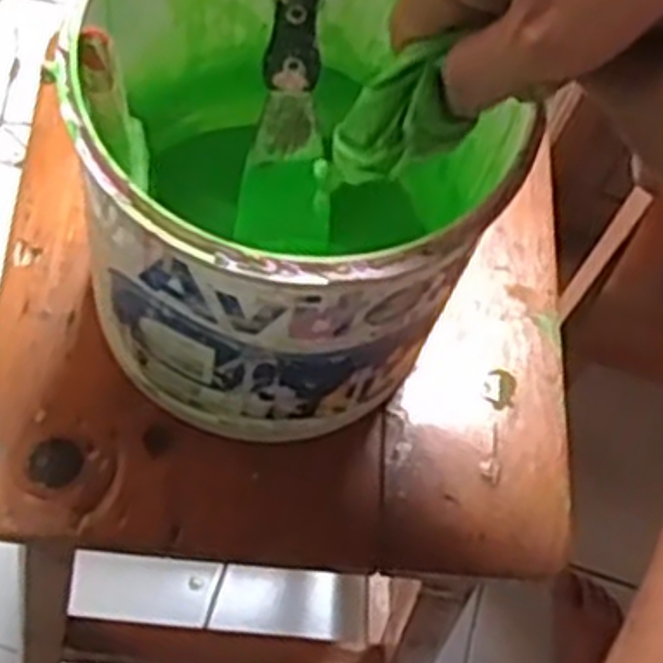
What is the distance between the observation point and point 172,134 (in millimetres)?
564

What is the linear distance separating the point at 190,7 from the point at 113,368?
179 millimetres

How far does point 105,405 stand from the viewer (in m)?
0.527

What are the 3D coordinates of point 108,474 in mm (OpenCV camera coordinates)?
(-105, 66, 513)

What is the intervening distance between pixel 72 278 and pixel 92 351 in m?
0.041

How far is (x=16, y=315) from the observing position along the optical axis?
539 millimetres

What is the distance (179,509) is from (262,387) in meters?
0.086

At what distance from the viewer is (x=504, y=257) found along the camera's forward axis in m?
0.588

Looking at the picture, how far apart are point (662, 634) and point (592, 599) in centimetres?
114.6

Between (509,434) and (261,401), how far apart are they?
0.446 feet

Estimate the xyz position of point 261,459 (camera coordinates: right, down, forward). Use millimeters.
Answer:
(-34, 60, 527)

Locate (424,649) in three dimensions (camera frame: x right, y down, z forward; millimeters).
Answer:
(61, 212, 760)

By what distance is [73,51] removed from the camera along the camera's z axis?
388 millimetres

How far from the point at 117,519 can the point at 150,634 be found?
36.7cm

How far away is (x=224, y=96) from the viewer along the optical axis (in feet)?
1.828

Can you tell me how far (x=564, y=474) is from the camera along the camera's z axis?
0.542 metres

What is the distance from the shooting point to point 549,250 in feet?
1.945

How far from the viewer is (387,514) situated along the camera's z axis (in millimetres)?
528
